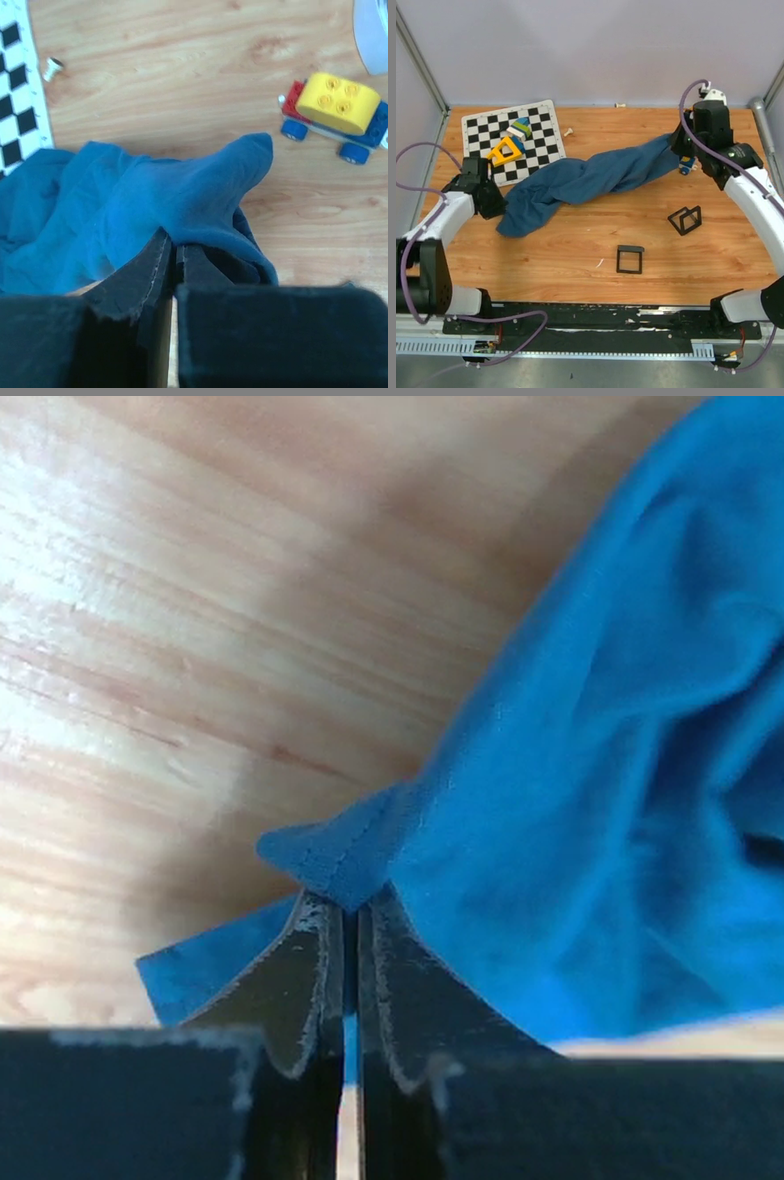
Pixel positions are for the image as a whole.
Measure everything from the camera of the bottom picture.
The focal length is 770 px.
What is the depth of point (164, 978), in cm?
17.3
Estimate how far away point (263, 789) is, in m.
0.17
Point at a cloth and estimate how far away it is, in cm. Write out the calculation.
Pixel: (747, 719)
Endpoints: (678, 425), (678, 1026)
Span in pixels = 1026 - 425 = 601 px
Actual span ≈ 14.6 cm
Depth = focal length * actual span / span in pixels = 770 * 14.6 / 601 = 18.7 cm
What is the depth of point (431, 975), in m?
0.10
